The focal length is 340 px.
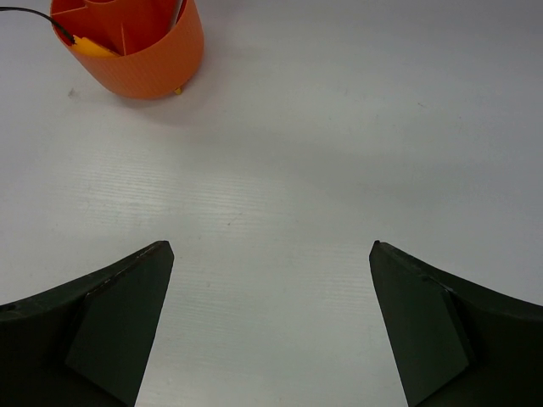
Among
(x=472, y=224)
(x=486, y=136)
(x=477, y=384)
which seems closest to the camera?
(x=477, y=384)

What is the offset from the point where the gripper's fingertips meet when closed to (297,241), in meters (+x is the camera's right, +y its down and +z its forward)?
(0.031, 0.021, 0.209)

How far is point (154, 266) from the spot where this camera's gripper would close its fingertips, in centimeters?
4.9

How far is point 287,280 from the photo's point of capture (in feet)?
1.14

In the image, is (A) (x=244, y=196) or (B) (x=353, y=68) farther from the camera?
(B) (x=353, y=68)

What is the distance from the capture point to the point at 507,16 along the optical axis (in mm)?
420

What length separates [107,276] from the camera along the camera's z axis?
9.9 cm

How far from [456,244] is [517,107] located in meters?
0.18

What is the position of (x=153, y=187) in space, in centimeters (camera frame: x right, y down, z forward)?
(-13.3, -1.7, 38.6)

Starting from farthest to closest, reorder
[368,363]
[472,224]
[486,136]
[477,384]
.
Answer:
[486,136], [472,224], [368,363], [477,384]

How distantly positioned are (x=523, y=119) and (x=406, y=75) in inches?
5.51

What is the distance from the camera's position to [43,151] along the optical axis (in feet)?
1.34

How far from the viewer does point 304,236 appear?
14.15 inches

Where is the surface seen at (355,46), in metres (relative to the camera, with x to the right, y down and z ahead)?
(0.110, -0.198, 0.422)

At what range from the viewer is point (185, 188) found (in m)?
0.38

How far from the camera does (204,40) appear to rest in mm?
408

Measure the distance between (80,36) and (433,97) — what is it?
410 mm

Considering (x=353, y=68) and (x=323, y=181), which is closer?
(x=323, y=181)

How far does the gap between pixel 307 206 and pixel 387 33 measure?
25.2cm

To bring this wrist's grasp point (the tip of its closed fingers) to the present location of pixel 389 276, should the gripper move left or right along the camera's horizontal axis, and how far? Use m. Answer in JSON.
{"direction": "right", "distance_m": 0.045}

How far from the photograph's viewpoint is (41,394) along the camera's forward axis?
0.07 meters

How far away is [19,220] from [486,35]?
1.999 ft

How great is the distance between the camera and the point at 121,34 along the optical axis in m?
0.35

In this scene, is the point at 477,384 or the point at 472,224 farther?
the point at 472,224

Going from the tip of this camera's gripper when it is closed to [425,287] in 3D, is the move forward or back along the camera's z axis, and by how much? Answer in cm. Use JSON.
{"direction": "back", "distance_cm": 5.5}

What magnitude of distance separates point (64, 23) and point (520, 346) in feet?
1.48

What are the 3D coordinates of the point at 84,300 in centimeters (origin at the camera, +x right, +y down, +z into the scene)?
(-4.6, 2.4, 8.2)
